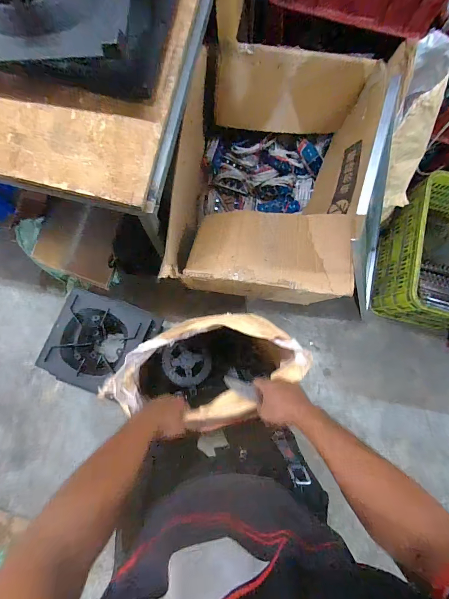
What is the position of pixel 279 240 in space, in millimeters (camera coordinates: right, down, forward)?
(137, -145, 773)

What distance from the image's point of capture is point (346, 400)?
128.8 cm

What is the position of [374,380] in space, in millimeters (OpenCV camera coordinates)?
(614, 332, 1284)

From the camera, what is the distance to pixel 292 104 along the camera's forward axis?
88.2 cm

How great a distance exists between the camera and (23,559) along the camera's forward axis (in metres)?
0.281

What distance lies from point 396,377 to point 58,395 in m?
1.355

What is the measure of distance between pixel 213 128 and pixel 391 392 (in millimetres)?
1195

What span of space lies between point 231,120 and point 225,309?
2.295ft

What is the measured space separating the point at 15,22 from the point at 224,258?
0.514 m

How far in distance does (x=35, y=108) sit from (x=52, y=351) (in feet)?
2.555

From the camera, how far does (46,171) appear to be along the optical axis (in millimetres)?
509

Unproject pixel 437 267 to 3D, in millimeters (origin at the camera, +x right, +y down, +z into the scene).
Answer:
(793, -118, 1167)

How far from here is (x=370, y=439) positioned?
1251 mm

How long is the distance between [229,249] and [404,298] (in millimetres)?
739

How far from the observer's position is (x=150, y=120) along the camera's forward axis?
535mm

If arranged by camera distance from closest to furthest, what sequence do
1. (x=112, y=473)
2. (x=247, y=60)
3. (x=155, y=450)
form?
(x=112, y=473) < (x=155, y=450) < (x=247, y=60)

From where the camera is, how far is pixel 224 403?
0.613 meters

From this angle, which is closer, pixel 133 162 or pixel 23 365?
pixel 133 162

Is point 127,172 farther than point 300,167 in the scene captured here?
No

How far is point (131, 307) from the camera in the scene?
107.3 centimetres

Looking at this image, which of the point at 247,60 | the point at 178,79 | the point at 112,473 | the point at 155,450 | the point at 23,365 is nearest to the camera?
the point at 112,473

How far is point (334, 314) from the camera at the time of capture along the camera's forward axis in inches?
51.63
